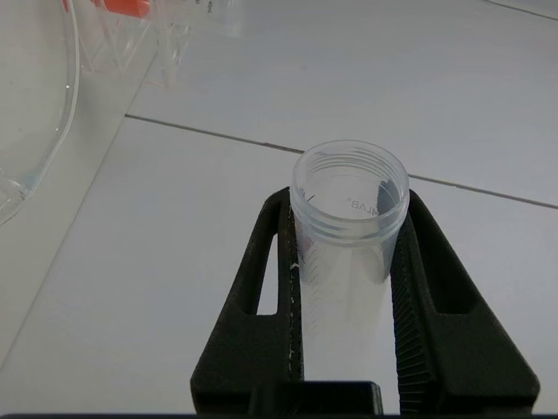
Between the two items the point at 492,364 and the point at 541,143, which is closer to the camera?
the point at 492,364

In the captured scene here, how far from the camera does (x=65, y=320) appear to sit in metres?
0.312

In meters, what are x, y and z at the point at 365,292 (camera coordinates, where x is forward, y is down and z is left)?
(0.161, 0.036, -0.038)

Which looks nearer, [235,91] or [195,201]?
[195,201]

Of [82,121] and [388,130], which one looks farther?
[388,130]

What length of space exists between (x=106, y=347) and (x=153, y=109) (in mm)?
248

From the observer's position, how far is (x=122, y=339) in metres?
0.310

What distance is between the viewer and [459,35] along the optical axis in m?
0.548

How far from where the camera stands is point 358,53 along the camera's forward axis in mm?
508

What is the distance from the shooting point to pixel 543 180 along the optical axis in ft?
1.426

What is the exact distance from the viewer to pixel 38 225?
302 millimetres

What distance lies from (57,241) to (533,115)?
57.2 centimetres

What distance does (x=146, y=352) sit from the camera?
0.307 meters

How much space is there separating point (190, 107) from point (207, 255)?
178 mm

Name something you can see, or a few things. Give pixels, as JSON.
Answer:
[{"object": "tube", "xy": [349, 197]}]

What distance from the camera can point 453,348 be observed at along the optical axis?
9.8 centimetres

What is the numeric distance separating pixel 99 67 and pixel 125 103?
104 mm

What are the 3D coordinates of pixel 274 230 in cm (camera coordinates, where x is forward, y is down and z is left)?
(16.0, 0.9, 0.1)
